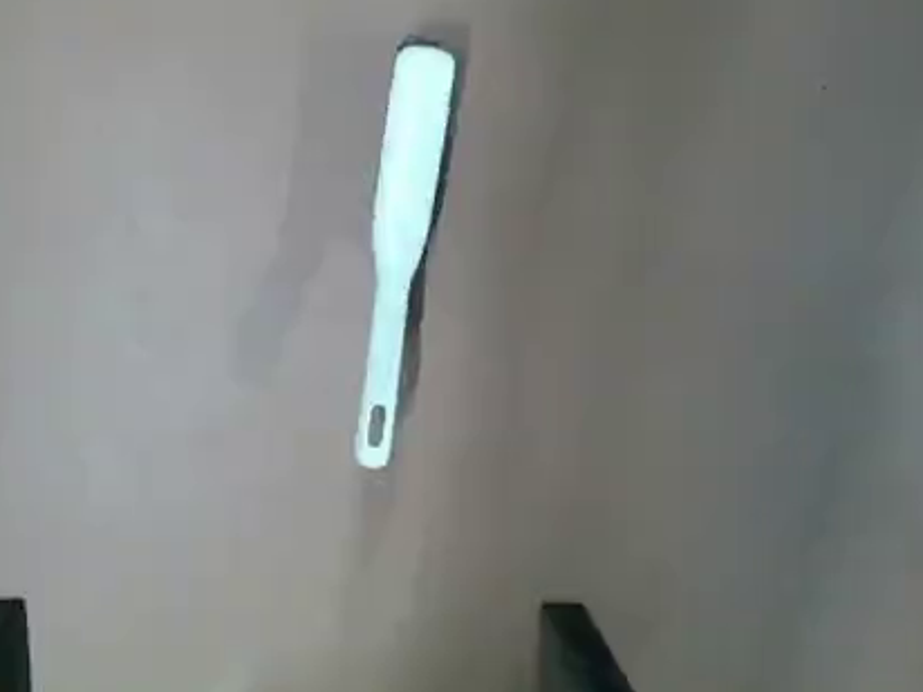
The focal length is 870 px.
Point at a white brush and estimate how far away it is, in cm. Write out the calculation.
Pixel: (424, 77)
Opposite edges: (364, 467), (429, 46)
Span in the image = √((429 - 364)² + (467 - 46)²) = 426 px
True span ≈ 27.6 cm
Distance = focal length · true span / span in the image = 870 · 27.6 / 426 = 56.4 cm
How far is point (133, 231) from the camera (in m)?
0.629
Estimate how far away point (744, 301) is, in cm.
63.3
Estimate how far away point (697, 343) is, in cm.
64.1
